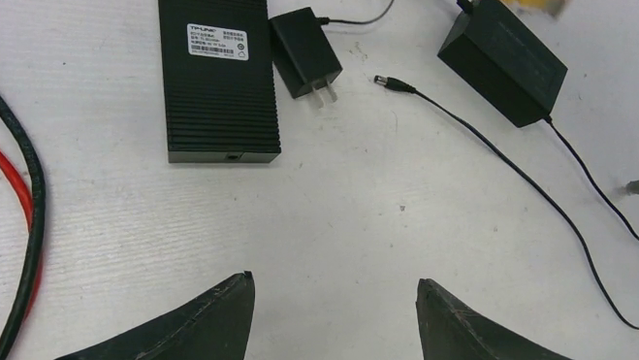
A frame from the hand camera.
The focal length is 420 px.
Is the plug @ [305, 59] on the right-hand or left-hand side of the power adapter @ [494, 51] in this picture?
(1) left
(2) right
(1)
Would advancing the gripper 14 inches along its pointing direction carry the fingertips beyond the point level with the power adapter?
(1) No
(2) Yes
(2)
